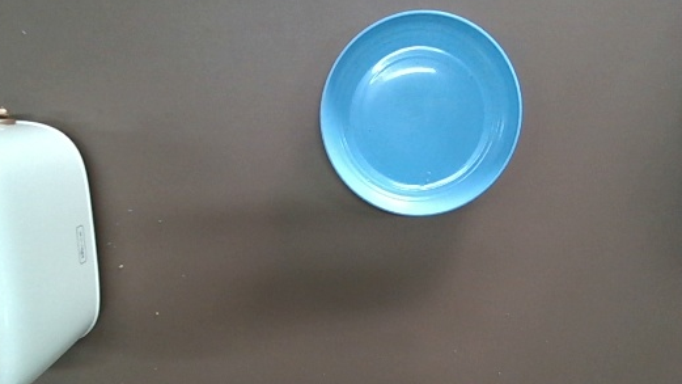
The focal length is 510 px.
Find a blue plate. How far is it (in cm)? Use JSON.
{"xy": [422, 114], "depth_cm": 51.3}
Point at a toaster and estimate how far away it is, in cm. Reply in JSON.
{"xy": [3, 180], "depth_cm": 38.1}
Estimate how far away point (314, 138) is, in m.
0.520
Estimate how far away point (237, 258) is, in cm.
54.5
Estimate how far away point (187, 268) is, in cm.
54.4
